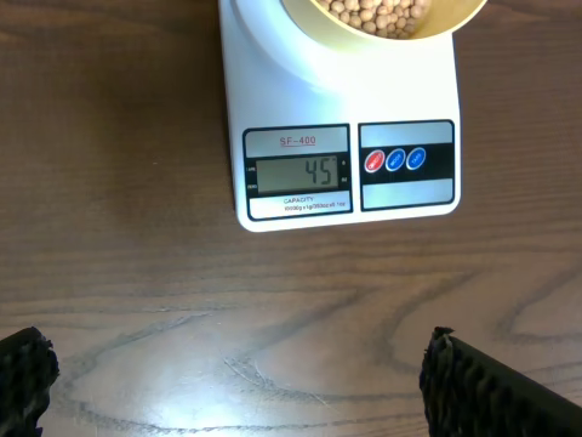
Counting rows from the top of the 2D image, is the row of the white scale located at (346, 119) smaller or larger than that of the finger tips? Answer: The row number is smaller for the white scale located at (346, 119).
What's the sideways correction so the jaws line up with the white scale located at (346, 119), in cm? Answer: That's 6.4 cm right.
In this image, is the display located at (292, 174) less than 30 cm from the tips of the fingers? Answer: yep
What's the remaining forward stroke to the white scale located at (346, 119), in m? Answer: Something like 0.175 m.
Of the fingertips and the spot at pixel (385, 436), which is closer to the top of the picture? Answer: The fingertips are nearer the top of the picture than the spot at pixel (385, 436).
